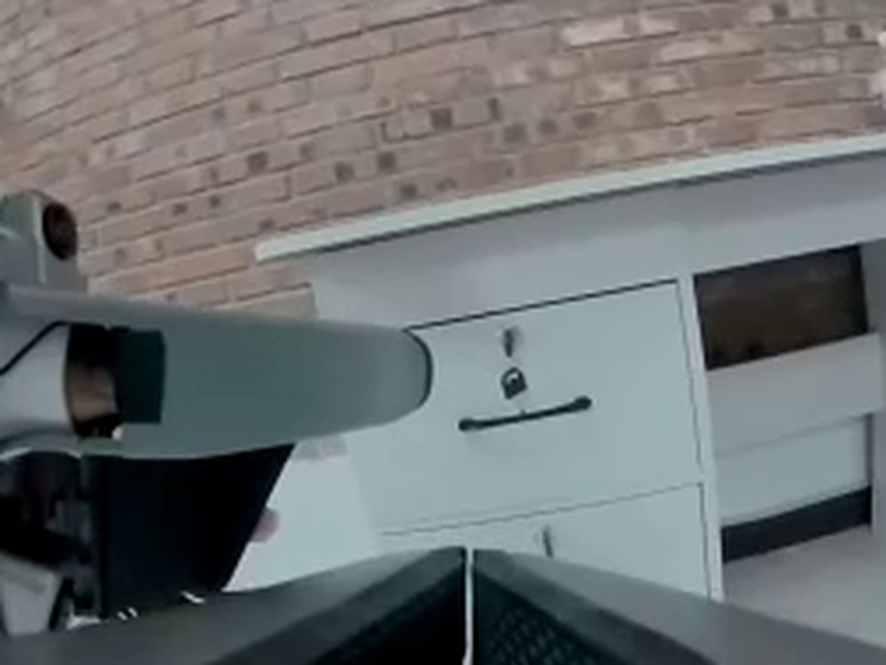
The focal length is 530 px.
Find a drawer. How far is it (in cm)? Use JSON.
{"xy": [562, 400], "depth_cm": 45.3}
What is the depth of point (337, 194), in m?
0.992
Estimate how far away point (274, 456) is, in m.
0.146
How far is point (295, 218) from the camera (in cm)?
100.0
